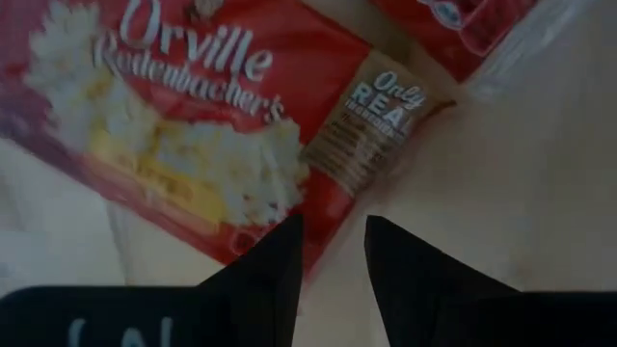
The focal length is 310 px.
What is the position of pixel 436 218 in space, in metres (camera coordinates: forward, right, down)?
(0.117, 0.047, 0.016)

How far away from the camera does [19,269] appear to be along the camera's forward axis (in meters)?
0.188

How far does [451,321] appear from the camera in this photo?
56mm

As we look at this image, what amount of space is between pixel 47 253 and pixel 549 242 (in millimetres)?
246

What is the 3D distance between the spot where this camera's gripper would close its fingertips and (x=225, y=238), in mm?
41

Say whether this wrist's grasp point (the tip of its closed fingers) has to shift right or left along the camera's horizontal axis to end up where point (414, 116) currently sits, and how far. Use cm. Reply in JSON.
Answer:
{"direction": "right", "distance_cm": 2.1}

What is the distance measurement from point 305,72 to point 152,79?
5.3cm

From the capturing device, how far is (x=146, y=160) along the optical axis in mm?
112

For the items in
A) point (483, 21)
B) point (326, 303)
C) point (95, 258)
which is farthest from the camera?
point (95, 258)

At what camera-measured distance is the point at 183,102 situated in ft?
0.346

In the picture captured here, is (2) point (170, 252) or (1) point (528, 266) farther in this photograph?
(2) point (170, 252)

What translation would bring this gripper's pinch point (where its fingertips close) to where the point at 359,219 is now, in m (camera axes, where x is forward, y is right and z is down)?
(0.014, 0.009, -0.002)

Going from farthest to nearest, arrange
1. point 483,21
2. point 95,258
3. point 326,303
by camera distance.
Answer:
point 95,258, point 326,303, point 483,21

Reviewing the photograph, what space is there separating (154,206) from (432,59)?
0.356 ft

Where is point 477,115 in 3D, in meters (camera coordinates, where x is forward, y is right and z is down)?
(0.101, 0.054, -0.020)

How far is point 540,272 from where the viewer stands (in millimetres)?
117

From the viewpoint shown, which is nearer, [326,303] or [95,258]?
[326,303]

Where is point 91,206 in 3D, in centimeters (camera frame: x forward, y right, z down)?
(15.5, -11.0, 1.5)

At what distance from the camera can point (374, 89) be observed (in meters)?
0.094

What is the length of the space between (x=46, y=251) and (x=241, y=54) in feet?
0.559

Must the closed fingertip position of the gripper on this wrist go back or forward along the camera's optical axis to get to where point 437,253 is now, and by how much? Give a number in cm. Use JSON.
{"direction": "back", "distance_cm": 3.5}

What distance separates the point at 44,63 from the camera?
112 mm

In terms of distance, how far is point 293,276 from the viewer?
80 millimetres

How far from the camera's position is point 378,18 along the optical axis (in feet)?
0.317

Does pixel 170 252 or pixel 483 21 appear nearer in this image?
pixel 483 21

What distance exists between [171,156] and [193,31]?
0.043 m
